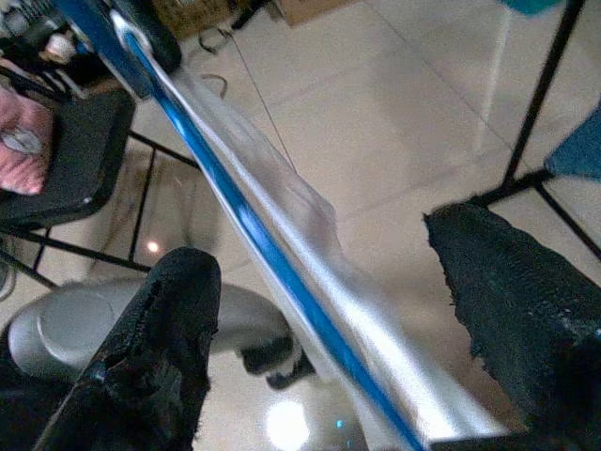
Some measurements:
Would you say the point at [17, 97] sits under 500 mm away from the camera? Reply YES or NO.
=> NO
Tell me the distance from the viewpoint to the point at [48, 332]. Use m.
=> The point at [48, 332] sits 0.330 m from the camera.
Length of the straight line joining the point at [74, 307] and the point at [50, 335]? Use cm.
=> Going straight from the point at [74, 307] to the point at [50, 335] covers 2.9 cm.
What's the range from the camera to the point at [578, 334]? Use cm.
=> From the viewpoint of this photo, the point at [578, 334] is 5.7 cm away.
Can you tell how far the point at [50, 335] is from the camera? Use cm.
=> In camera coordinates, the point at [50, 335] has a depth of 32.9 cm.
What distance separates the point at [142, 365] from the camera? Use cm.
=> Looking through the camera, the point at [142, 365] is about 6.5 cm away.
